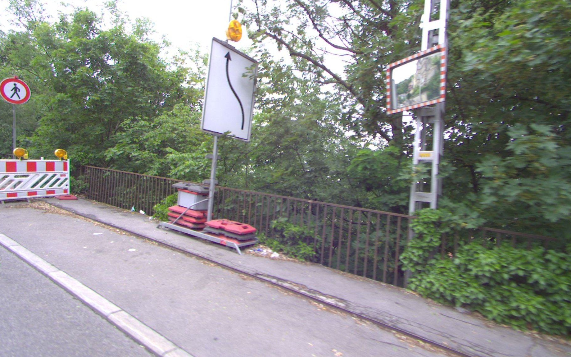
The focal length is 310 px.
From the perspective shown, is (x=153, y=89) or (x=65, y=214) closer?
(x=65, y=214)

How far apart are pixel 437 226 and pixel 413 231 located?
0.42m

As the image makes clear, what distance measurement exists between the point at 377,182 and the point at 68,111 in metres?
9.05

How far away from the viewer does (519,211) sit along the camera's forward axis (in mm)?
3737

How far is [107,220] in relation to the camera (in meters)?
6.42

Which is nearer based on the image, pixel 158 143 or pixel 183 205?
pixel 183 205

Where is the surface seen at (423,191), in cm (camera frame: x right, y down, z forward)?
(212, 19, 468)

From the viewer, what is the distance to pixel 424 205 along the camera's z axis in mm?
4811

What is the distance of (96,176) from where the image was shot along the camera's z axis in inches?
371

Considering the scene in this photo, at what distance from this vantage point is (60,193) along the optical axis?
27.8 ft

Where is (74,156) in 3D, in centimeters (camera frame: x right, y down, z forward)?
(-633, -63, 924)

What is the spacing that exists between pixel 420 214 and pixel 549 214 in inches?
53.1

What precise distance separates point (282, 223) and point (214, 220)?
5.98 ft

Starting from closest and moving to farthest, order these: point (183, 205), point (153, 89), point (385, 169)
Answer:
point (385, 169) → point (183, 205) → point (153, 89)

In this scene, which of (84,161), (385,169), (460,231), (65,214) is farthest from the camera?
(84,161)

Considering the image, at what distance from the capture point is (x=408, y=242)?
189 inches

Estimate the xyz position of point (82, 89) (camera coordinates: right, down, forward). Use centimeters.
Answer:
(-592, -249, 903)

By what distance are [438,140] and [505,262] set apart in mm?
1669

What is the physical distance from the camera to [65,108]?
356 inches

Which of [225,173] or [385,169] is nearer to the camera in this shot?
[385,169]

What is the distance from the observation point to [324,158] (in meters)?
6.04

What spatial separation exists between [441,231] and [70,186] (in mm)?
9906

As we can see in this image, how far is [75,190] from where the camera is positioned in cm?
913
